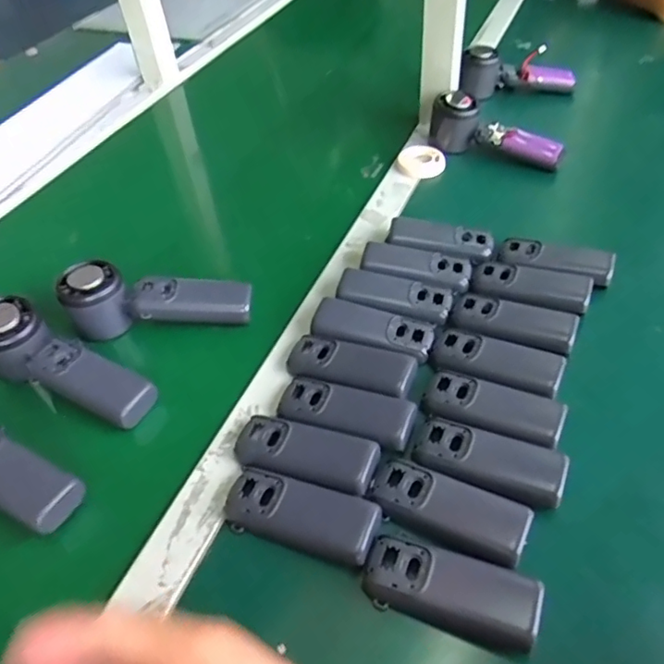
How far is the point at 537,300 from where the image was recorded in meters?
0.504

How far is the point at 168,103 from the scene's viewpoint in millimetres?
910

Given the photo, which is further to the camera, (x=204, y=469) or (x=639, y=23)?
(x=639, y=23)

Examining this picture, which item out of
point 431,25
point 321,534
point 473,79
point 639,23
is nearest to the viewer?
point 321,534

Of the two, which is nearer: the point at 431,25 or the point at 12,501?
the point at 12,501

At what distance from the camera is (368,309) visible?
50.2cm

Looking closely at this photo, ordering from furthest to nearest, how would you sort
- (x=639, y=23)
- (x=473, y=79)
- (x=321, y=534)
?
(x=639, y=23), (x=473, y=79), (x=321, y=534)

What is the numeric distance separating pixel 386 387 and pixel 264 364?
109 mm

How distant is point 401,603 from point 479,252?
340mm

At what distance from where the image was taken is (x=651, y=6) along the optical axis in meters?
0.955

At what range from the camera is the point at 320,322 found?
496 mm

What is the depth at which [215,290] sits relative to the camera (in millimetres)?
518

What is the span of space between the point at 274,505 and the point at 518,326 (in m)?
0.250

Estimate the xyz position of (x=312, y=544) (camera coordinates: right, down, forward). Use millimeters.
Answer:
(-13, 138, 367)

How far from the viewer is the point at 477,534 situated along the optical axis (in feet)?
1.192

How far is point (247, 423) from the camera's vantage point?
1.443 feet

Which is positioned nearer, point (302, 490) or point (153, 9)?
point (302, 490)

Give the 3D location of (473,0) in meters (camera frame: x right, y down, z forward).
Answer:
(0.281, -0.660, 1.129)

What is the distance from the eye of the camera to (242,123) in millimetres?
814

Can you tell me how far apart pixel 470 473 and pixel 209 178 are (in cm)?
75.9

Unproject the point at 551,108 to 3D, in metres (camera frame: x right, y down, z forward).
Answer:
(0.314, -0.319, 0.805)

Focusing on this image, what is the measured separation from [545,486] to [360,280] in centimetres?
24.3

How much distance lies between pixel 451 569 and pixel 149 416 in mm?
269
